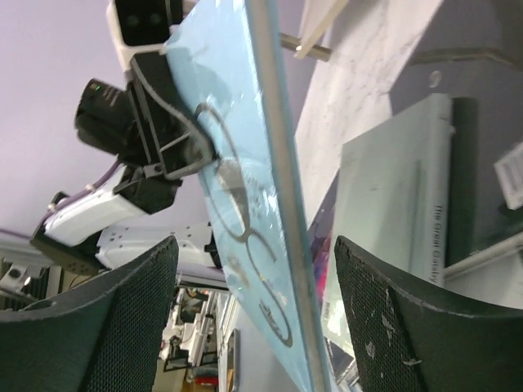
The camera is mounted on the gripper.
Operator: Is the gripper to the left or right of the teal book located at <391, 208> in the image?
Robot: Left
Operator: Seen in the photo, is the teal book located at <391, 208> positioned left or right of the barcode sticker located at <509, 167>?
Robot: Left
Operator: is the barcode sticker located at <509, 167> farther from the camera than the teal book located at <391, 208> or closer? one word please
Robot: Closer
